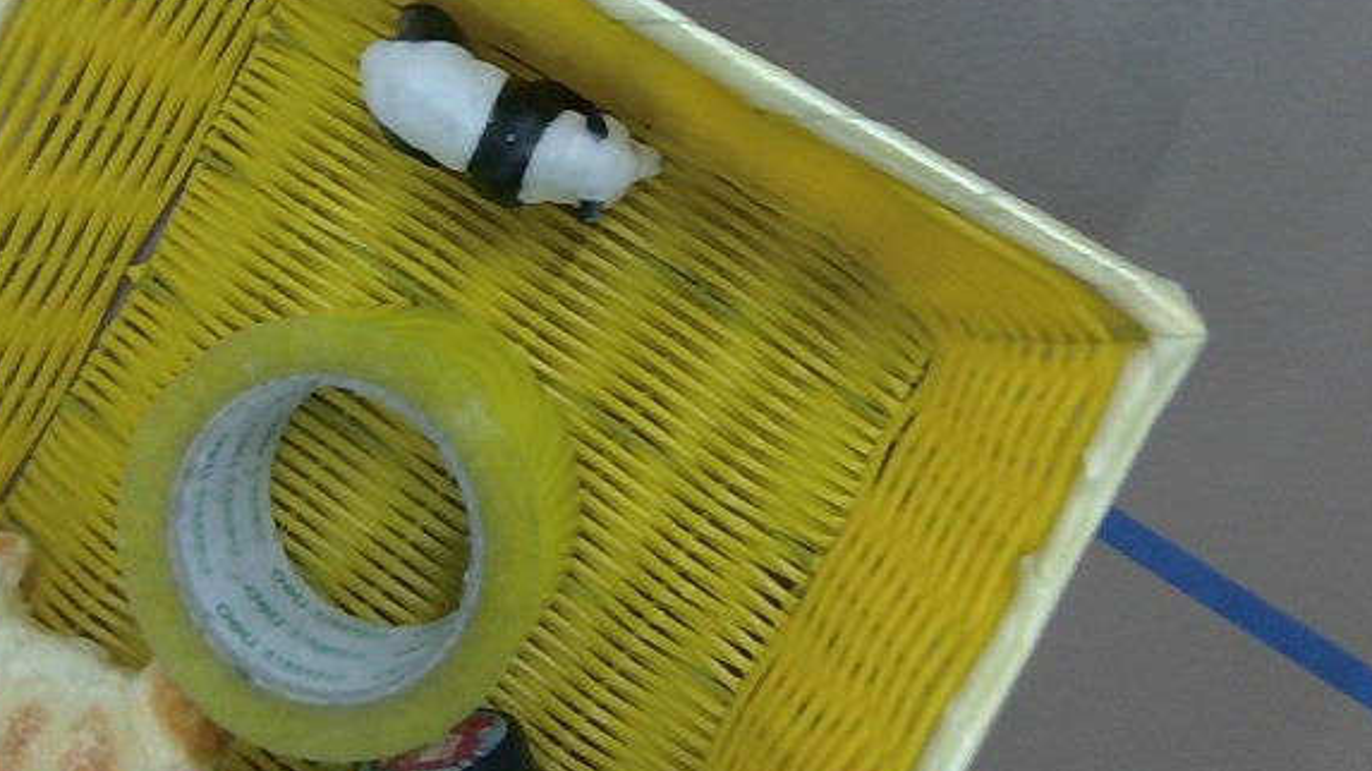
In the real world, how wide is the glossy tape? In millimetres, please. ~119 millimeters
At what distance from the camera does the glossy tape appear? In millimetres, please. ~275 millimeters
